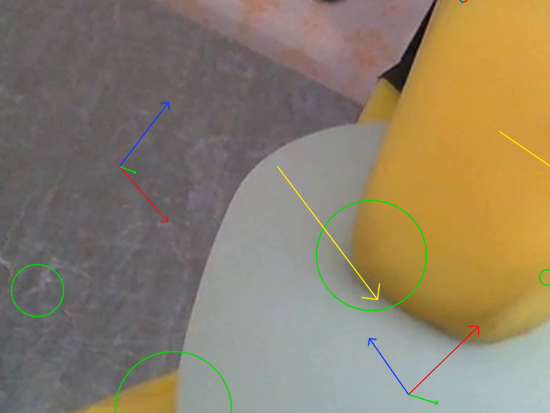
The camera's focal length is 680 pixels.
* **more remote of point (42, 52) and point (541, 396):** point (42, 52)
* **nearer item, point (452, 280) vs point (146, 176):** point (452, 280)
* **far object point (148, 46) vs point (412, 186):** point (148, 46)
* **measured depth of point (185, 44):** 72cm
